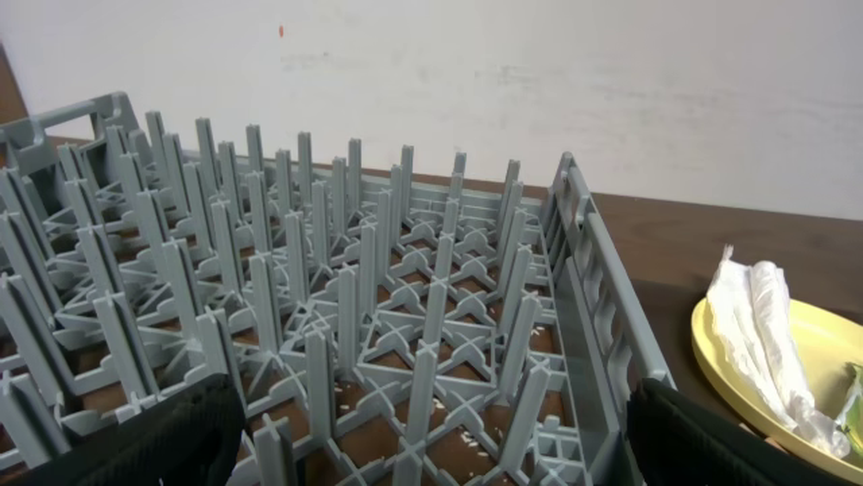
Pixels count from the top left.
Report fingertip-to-yellow plate at pixel x=828, y=336 range. Use cm.
44.4 cm.

